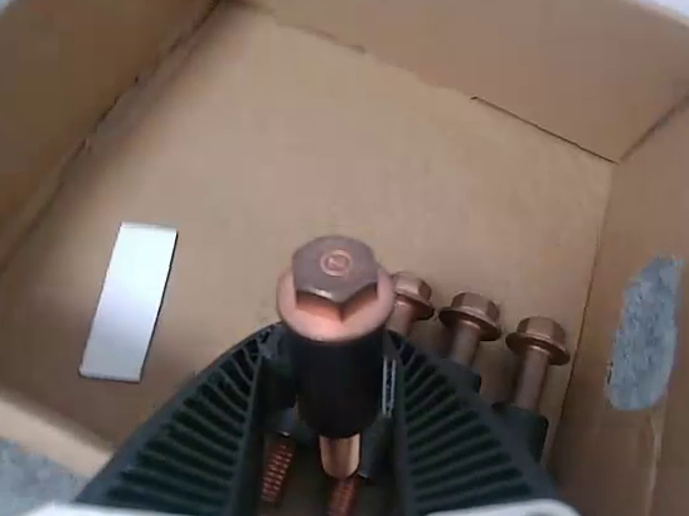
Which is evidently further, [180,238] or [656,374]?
[180,238]

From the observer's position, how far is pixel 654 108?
206mm

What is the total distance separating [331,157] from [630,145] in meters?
0.119

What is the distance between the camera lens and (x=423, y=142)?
0.234m

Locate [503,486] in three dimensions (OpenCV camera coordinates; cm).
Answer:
(2.3, 3.4, 8.4)

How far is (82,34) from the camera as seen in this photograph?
179mm

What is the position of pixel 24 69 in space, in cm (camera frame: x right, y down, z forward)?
(-8.9, -5.3, 16.2)

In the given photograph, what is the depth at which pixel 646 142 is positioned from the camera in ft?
0.711

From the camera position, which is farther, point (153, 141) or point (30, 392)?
point (153, 141)

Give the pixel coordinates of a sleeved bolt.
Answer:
[333, 291]

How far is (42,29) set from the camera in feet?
0.534

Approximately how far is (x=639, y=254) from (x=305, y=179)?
4.77 inches

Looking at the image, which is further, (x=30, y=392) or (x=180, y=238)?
(x=180, y=238)

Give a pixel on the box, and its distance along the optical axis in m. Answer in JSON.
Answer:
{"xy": [457, 47], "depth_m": 0.222}

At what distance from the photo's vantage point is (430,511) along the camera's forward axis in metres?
0.082

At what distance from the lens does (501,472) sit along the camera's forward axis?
3.45 inches

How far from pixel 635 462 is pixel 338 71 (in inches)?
7.12

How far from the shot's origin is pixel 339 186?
218mm

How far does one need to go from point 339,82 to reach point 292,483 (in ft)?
0.514
